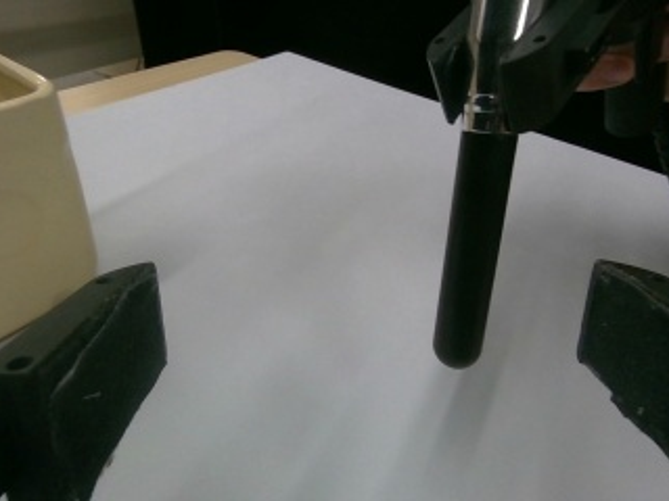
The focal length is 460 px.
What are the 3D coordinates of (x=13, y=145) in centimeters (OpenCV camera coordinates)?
(-12.1, -4.0, 16.7)

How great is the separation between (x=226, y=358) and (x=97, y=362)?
0.16m

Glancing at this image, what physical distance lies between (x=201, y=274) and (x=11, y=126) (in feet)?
0.40

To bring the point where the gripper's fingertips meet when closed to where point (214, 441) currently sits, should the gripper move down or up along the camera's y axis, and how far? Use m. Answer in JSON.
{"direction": "down", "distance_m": 0.072}

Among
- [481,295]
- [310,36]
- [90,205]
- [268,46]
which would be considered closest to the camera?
[481,295]

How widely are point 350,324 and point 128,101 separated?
32.6 cm

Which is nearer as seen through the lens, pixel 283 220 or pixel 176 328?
pixel 176 328

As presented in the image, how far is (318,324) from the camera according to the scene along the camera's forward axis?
245mm

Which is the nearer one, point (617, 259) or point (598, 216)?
point (617, 259)

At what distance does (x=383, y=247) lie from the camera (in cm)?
30.7

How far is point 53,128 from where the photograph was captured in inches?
7.06

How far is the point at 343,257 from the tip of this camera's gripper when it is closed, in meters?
0.18

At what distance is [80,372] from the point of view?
2.54 inches

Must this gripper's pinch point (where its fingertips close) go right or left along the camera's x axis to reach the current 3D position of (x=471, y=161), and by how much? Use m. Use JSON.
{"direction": "right", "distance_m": 0.033}

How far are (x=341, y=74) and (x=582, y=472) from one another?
49.7cm

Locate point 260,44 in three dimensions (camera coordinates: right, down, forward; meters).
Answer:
(-0.215, -0.594, 1.299)

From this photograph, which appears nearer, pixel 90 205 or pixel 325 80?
pixel 90 205

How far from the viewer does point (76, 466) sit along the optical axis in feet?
0.21

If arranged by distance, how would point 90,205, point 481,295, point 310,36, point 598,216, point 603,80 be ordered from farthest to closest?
point 310,36 > point 598,216 > point 90,205 > point 603,80 > point 481,295

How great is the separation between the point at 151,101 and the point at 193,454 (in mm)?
359

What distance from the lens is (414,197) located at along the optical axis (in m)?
0.36

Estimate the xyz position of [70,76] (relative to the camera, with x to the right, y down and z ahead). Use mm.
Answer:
(-888, -586, 1493)

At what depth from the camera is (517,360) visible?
24.6 centimetres

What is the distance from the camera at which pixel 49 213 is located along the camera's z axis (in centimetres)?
19.3

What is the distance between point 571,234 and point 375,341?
0.20 meters

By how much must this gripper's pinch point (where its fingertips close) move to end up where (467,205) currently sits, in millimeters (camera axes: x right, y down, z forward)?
(33, -21, 23)

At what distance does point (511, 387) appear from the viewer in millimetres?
231
